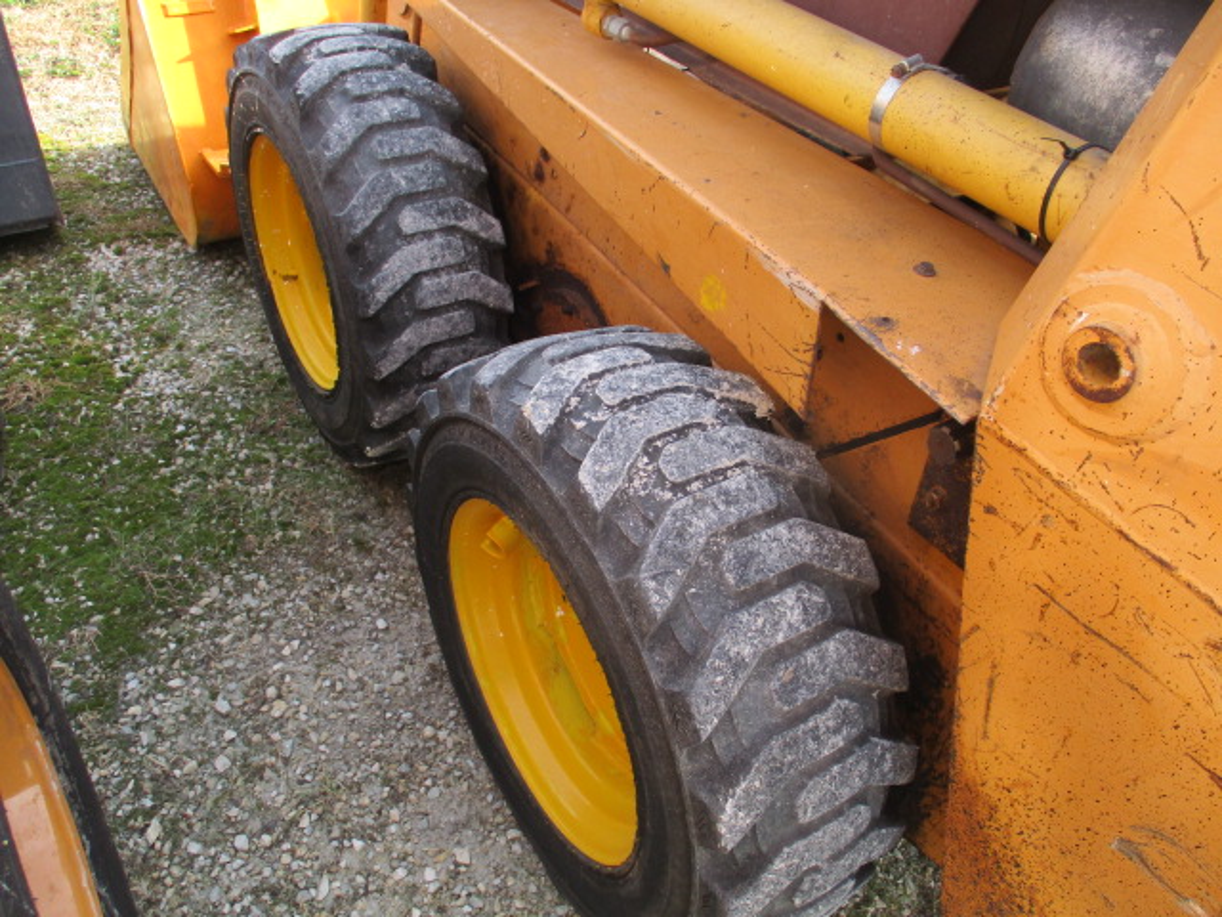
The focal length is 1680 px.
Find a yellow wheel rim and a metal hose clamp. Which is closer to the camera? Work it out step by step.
Yellow wheel rim: pixel (541, 682), depth ≈ 180.2 cm
Metal hose clamp: pixel (894, 88), depth ≈ 140.8 cm
Compare the depths: 140.8 < 180.2
Answer: metal hose clamp
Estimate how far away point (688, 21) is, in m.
1.58
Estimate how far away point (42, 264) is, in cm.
263.8
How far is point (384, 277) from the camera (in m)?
1.83
